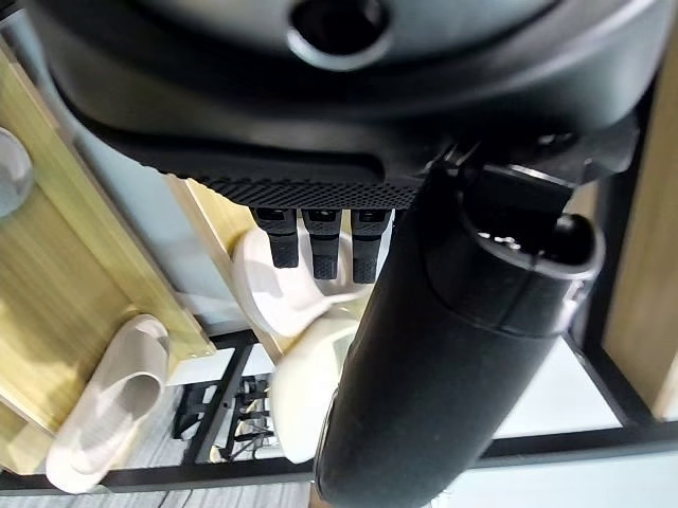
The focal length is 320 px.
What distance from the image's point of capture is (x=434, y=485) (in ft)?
0.28

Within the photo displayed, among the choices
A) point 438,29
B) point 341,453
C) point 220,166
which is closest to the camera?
point 438,29

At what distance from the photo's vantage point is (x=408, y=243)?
6.3 centimetres

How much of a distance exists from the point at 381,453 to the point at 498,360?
0.130 feet

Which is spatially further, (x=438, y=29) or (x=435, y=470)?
(x=435, y=470)

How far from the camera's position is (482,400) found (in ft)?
0.22

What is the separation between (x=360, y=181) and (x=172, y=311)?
2.134ft

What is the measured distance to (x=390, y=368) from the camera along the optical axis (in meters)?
0.07

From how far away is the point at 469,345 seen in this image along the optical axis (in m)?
0.06

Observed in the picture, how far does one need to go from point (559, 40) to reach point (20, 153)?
632mm

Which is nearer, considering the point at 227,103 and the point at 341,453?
the point at 227,103

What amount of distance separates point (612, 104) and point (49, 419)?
2.113ft

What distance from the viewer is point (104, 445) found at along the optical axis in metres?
0.47

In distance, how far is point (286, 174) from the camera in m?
0.06

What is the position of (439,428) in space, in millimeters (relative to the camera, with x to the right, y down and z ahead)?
(19, 37, 73)

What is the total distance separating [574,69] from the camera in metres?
0.04

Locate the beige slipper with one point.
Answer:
[278, 284]

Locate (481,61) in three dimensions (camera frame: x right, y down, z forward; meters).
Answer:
(0.017, -0.028, 0.044)
